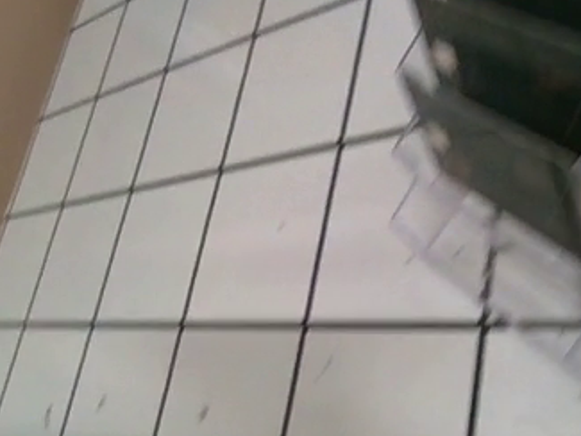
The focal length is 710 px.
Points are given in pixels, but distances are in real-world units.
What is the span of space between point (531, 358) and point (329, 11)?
25.9cm

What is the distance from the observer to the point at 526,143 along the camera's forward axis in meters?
0.21

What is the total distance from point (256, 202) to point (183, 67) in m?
0.17

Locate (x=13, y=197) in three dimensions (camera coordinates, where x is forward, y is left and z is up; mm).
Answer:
(670, 252, 18)

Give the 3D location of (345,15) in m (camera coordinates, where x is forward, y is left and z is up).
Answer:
(0.421, -0.033, 0.119)

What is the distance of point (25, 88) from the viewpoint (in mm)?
760

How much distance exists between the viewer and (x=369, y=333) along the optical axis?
0.32 m

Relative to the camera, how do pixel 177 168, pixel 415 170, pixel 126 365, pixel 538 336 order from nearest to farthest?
pixel 538 336
pixel 415 170
pixel 126 365
pixel 177 168

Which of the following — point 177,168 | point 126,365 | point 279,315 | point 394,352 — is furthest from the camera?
point 177,168

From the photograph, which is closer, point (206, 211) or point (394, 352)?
point (394, 352)

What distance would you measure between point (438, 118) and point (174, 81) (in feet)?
1.06

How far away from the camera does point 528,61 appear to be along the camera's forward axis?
0.674ft

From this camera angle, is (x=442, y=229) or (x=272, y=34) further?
(x=272, y=34)

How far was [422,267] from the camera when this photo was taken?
311 millimetres

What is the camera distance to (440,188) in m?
0.32

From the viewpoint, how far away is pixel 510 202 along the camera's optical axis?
24.5 centimetres

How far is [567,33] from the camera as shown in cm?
19.2

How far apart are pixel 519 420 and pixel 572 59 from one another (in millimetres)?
134

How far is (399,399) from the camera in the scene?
0.29 m

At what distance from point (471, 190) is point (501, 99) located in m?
0.05

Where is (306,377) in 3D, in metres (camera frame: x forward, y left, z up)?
(0.334, -0.008, -0.076)
